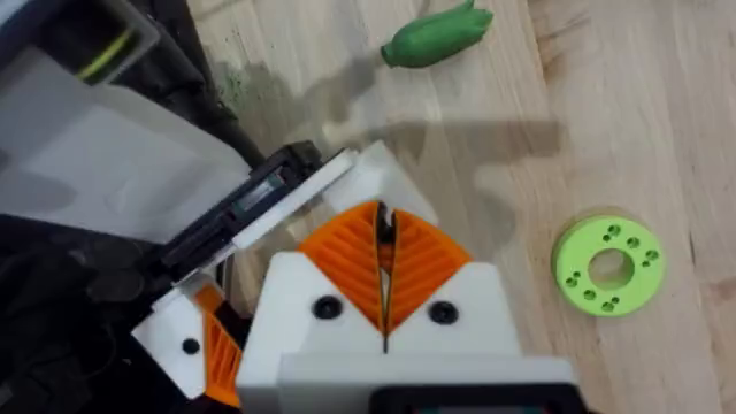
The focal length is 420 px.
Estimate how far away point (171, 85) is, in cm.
21.2
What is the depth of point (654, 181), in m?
0.363
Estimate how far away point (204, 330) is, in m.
0.236
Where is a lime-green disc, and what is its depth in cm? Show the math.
Location: (610, 298)
Opposite edges: (571, 227), (645, 301)
Apparent size = √((645 − 571)² + (301 − 227)²) = 105 px
True size ≈ 9.0 cm
Distance = focal length × true size / apparent size = 420 × 9.0 / 105 = 36.0 cm
